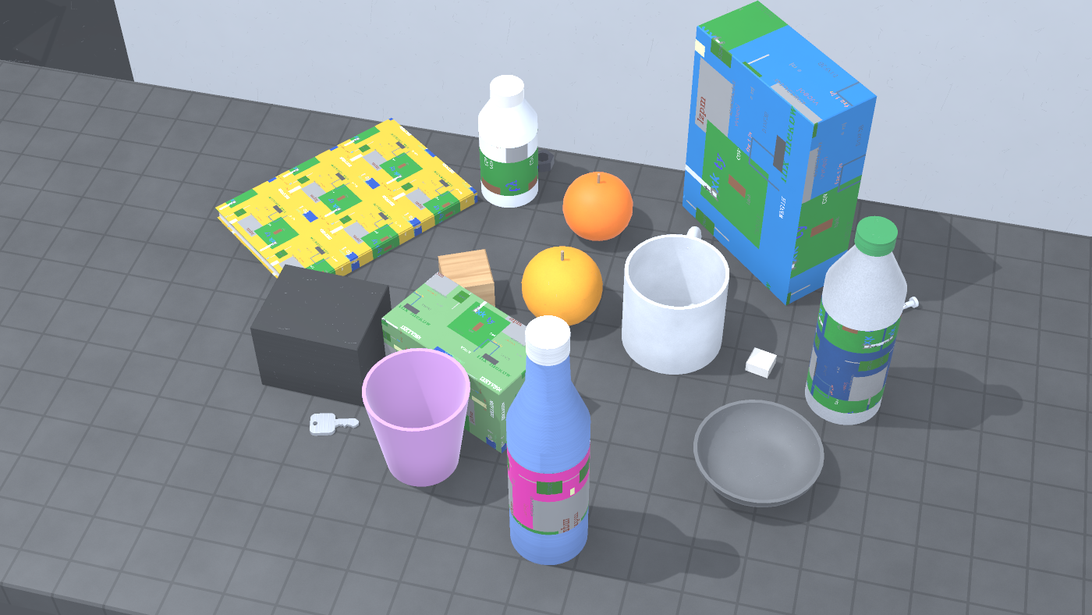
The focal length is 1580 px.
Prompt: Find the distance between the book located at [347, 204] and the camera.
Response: 145 cm

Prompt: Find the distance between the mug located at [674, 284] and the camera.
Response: 137 cm

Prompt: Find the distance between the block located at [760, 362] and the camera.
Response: 132 cm

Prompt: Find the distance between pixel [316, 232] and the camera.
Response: 143 cm

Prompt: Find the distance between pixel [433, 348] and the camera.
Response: 125 cm

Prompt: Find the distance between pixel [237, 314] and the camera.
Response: 138 cm

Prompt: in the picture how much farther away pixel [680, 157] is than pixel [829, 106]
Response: 70 cm

